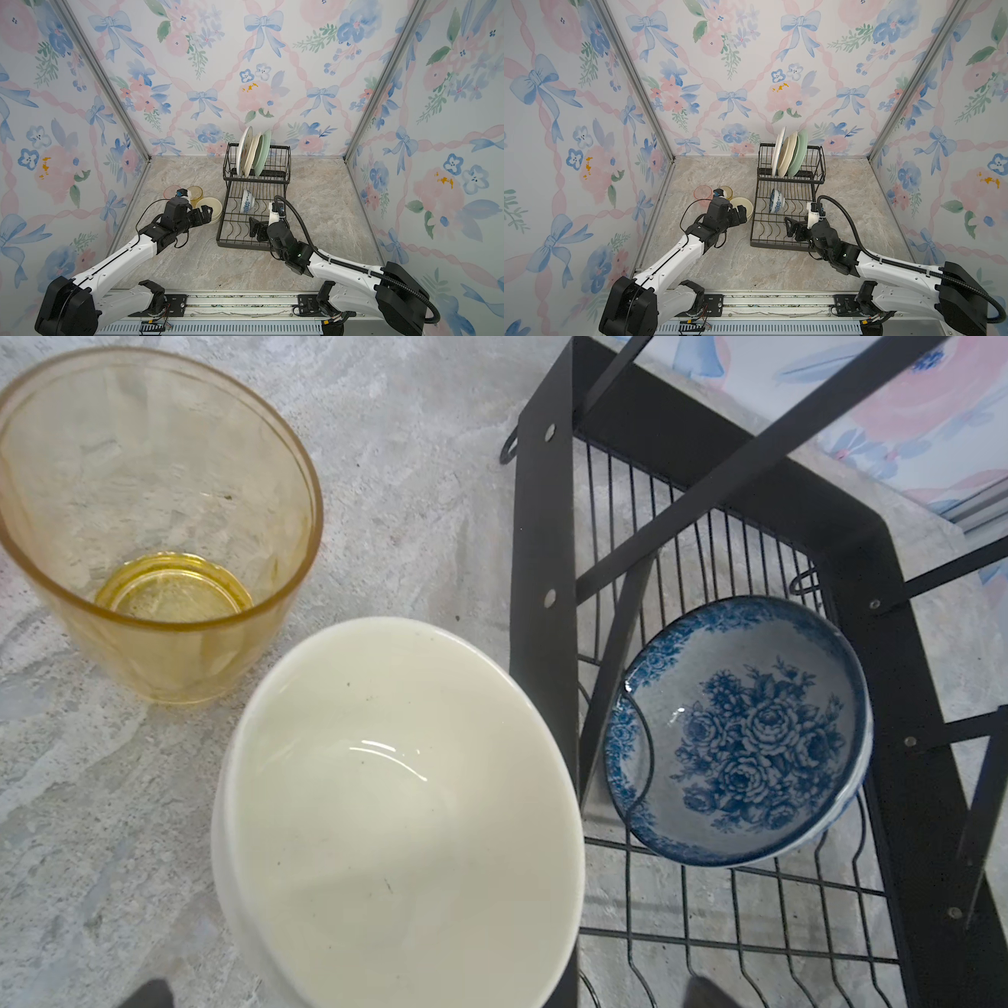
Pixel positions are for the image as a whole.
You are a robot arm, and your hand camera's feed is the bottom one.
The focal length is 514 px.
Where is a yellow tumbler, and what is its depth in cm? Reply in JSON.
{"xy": [151, 527], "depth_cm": 22.5}
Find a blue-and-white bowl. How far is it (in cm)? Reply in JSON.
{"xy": [738, 732], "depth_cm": 26.5}
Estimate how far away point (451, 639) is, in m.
0.172
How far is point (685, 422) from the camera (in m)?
0.313
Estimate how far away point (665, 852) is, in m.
0.233
